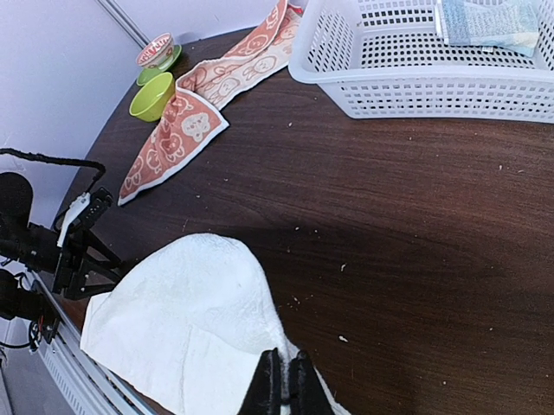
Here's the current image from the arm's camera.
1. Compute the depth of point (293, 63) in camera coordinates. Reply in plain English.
The depth of point (293, 63) is 27.4 cm.
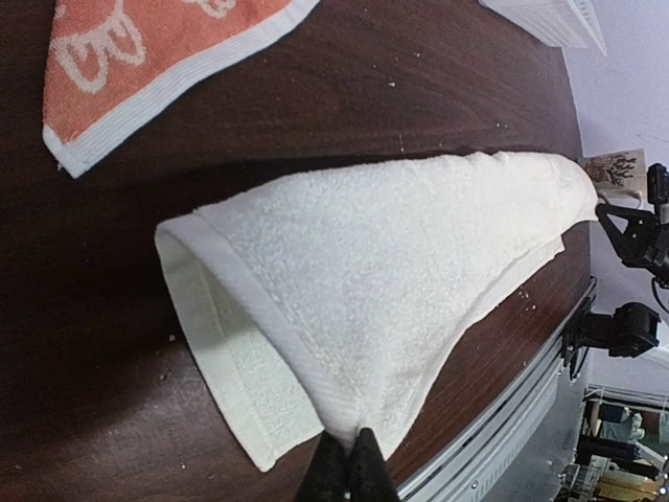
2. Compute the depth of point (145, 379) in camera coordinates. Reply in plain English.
The depth of point (145, 379) is 12.2 cm.
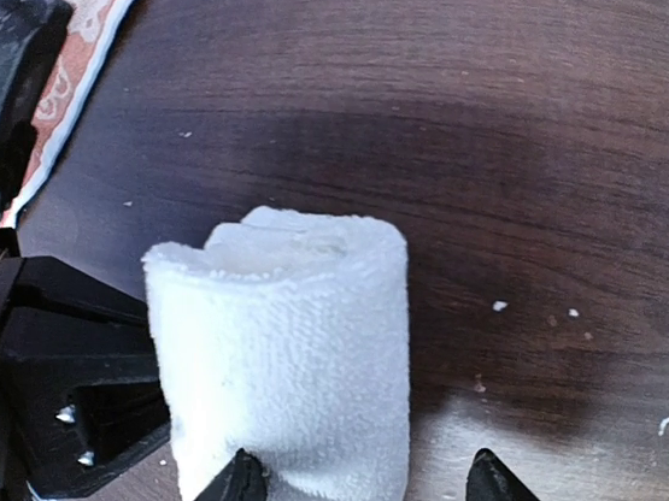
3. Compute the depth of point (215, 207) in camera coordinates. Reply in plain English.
The depth of point (215, 207) is 14.9 cm.
